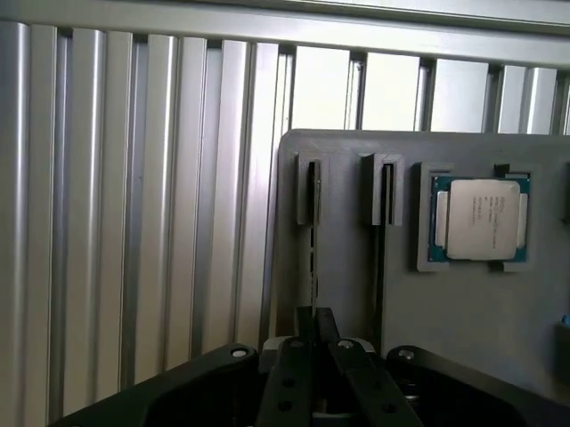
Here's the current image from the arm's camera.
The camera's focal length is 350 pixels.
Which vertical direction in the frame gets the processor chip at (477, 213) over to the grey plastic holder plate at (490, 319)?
down
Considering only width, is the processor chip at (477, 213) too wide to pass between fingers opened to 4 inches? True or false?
False.
